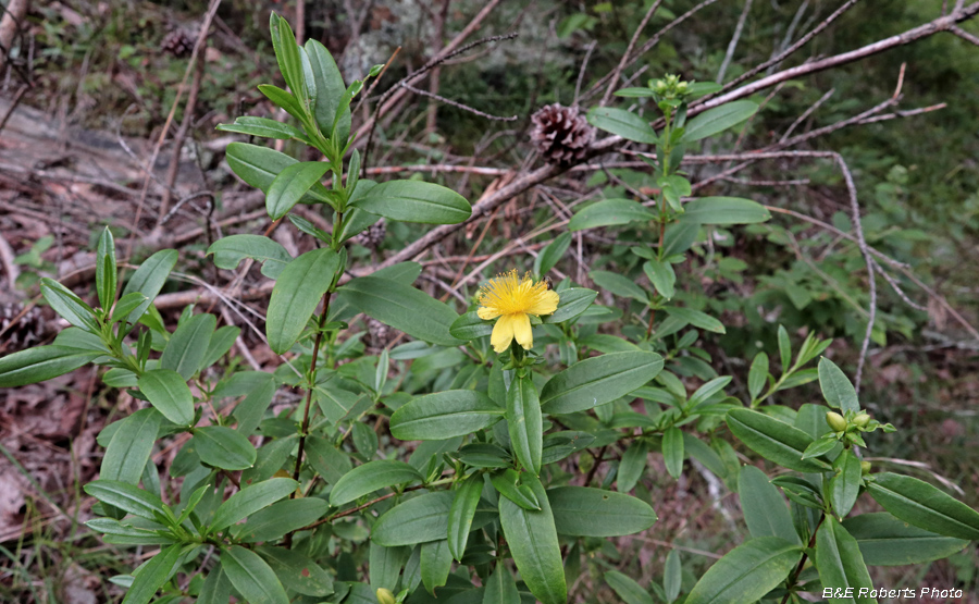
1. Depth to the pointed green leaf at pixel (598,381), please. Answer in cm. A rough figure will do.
28 cm
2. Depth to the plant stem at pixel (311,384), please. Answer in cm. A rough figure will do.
33 cm
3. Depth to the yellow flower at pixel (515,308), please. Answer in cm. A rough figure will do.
28 cm
